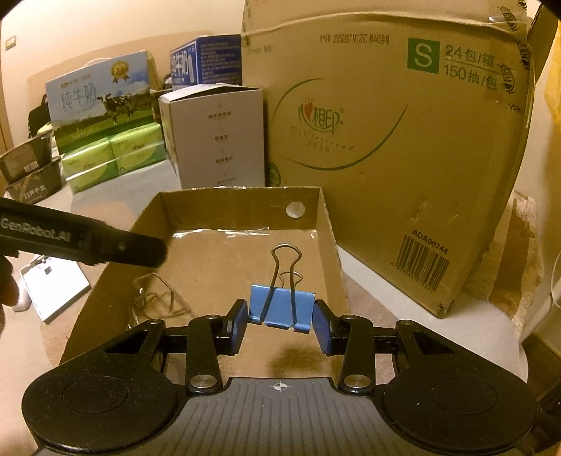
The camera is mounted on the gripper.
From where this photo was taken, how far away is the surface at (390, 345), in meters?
0.085 m

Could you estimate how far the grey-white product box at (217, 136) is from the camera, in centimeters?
33.3 cm

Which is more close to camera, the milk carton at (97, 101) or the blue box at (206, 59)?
The blue box

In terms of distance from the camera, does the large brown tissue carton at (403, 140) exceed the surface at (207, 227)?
No

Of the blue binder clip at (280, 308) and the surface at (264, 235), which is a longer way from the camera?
The surface at (264, 235)

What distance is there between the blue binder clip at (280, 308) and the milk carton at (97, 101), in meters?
0.658 m

